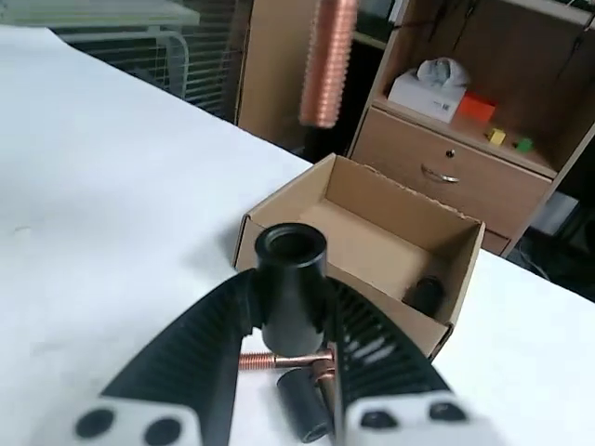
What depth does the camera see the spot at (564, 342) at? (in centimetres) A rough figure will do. Its depth is about 35 centimetres.
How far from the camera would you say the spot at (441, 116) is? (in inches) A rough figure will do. The depth is 45 inches.
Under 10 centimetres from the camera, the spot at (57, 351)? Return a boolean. false
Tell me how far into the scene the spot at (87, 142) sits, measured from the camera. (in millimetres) About 399 millimetres.
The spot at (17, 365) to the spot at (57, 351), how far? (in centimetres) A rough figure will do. Somewhere around 2 centimetres.
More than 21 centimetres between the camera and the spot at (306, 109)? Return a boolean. false
